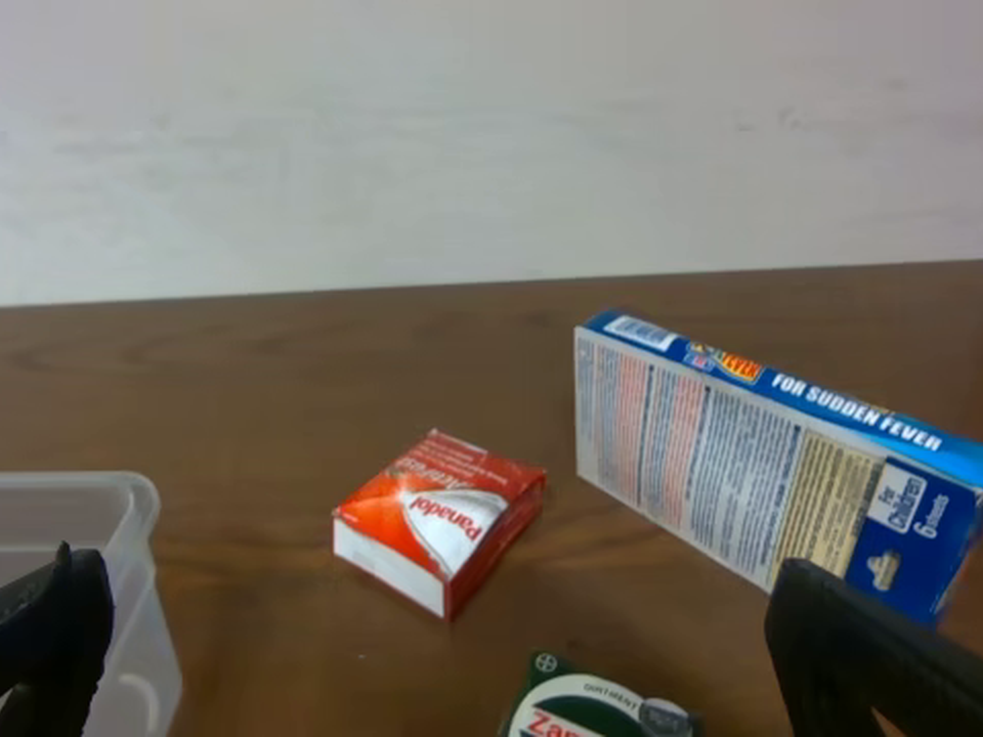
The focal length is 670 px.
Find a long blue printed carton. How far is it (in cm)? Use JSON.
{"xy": [775, 469], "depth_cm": 26.9}
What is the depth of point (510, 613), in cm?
29.7
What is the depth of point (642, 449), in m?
0.324
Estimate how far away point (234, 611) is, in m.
0.304
